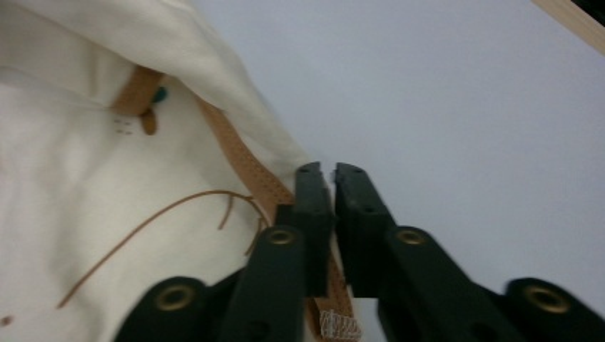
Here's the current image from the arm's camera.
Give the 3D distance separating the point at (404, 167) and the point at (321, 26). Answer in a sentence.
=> The distance separating the point at (404, 167) and the point at (321, 26) is roughly 0.092 m.
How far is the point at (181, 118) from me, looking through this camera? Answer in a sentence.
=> Along the camera's viewing axis, the point at (181, 118) is 0.129 m out.
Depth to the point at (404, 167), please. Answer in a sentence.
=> The distance from the camera to the point at (404, 167) is 0.149 m.
